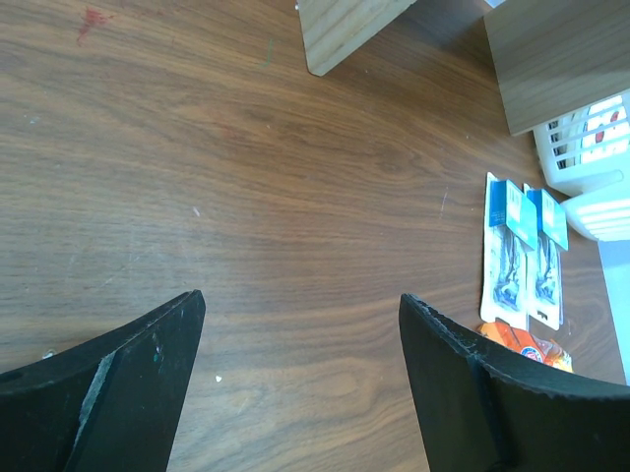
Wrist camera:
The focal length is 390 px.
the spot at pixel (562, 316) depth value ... 22 in.
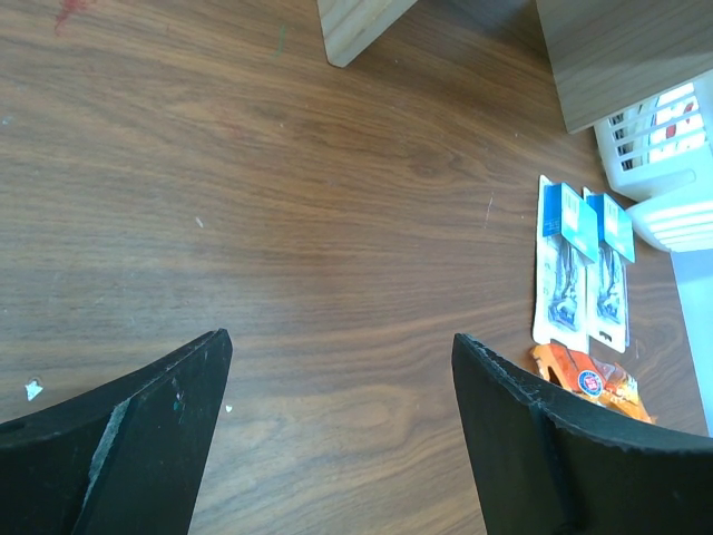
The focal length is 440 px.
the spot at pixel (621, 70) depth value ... 20 in.
